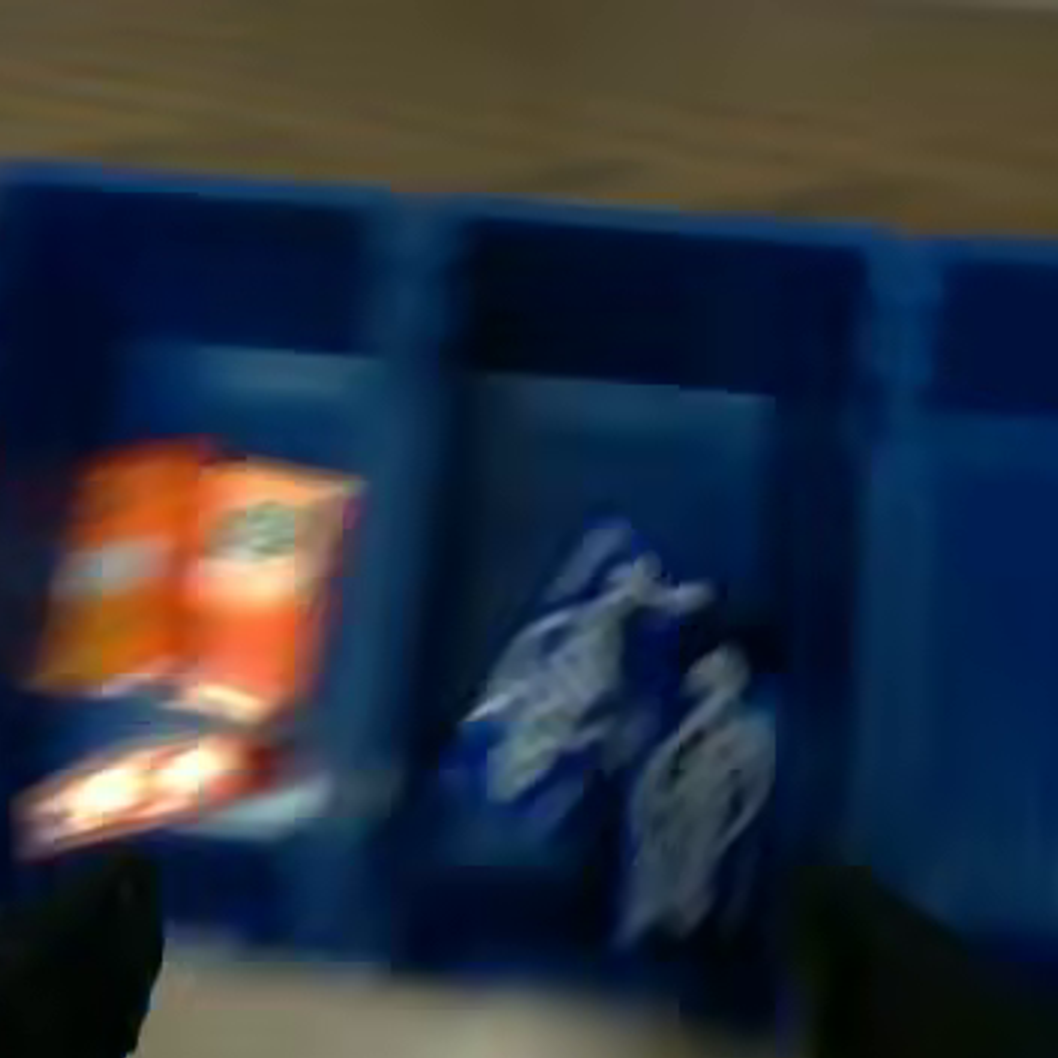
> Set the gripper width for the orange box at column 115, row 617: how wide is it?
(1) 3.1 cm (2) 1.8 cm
(1) 3.1 cm
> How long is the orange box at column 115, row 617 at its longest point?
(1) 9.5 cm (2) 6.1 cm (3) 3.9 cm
(2) 6.1 cm
